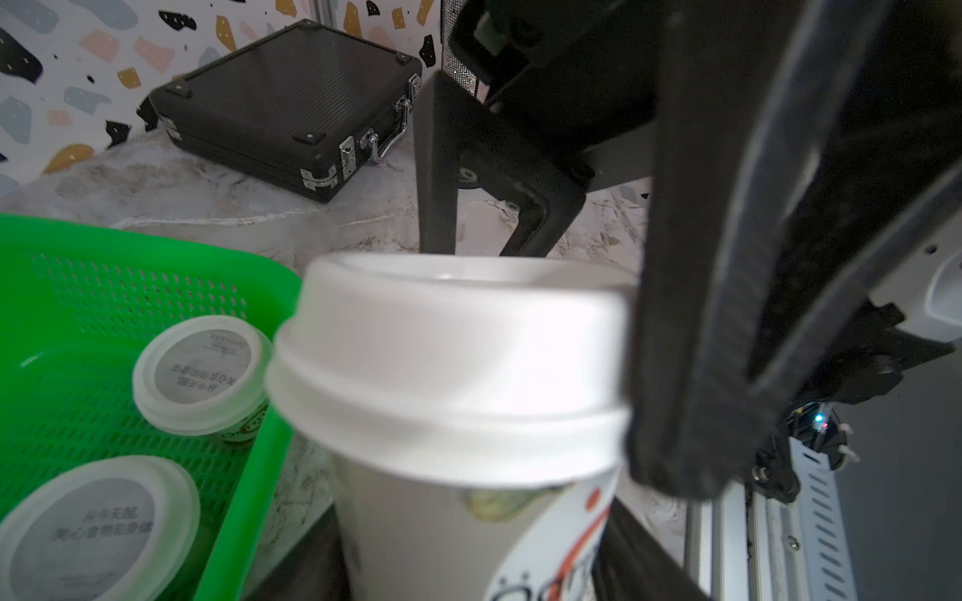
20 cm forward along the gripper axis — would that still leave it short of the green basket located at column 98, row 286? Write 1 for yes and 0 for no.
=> 0
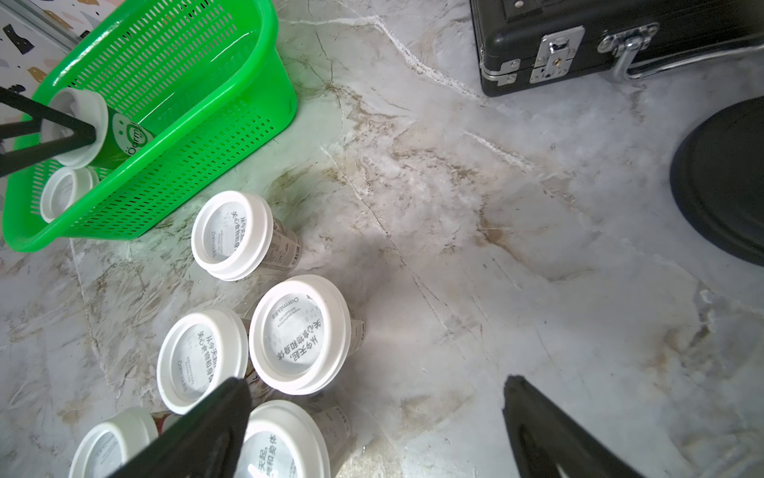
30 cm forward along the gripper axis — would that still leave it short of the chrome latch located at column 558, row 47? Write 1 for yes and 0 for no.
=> 0
